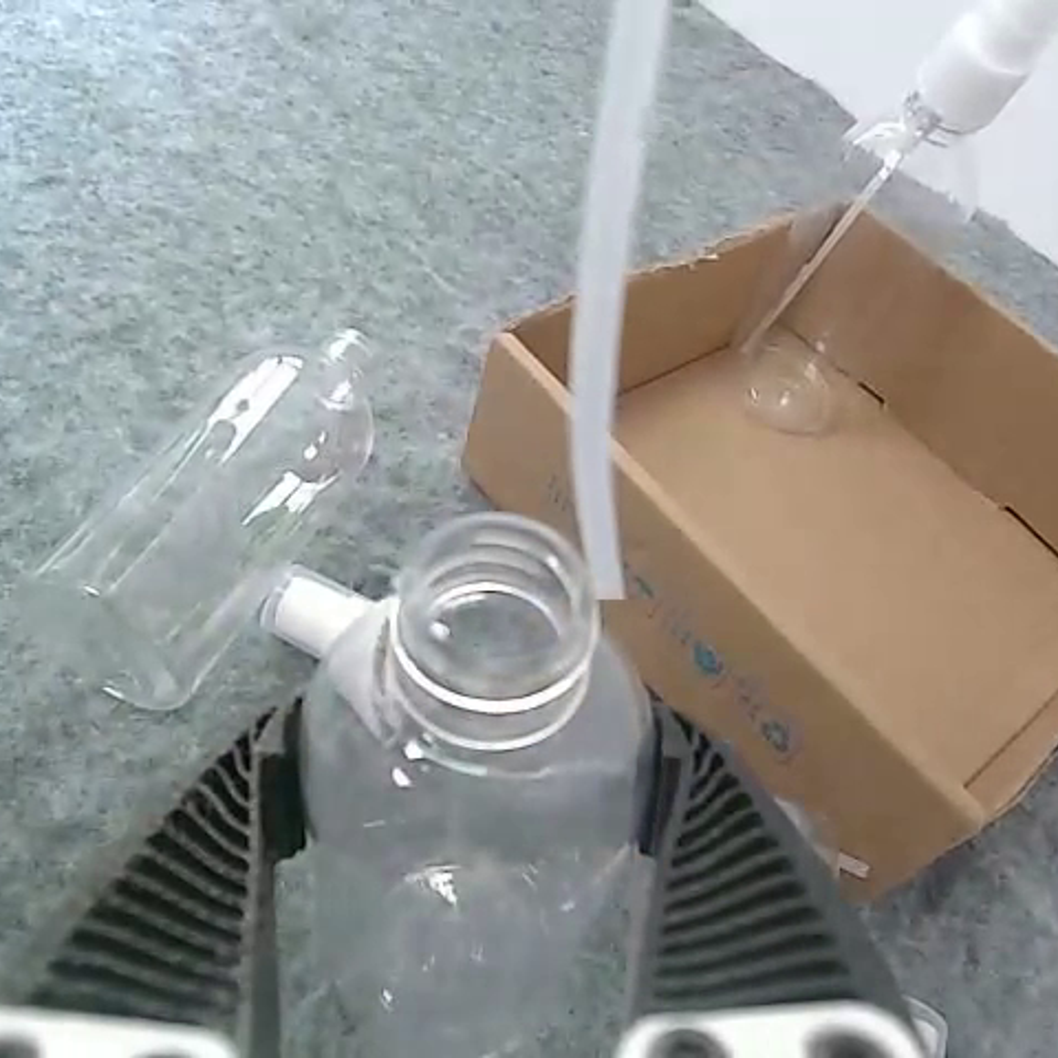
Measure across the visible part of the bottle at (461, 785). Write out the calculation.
Real size ≈ 4.1 cm
Edges: (303, 785), (644, 785)
Size in the image = 644 - 303 = 341 px
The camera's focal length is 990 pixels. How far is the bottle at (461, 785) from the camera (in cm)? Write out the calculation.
Distance = focal length × real size / size in the image = 990 × 4.1 / 341 = 11.9 cm
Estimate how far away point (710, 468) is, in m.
0.312
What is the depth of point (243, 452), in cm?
27.8
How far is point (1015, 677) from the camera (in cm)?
28.8
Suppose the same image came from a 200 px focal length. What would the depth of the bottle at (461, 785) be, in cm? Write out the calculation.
Distance = focal length × real size / size in the image = 200 × 4.1 / 341 = 2.4 cm
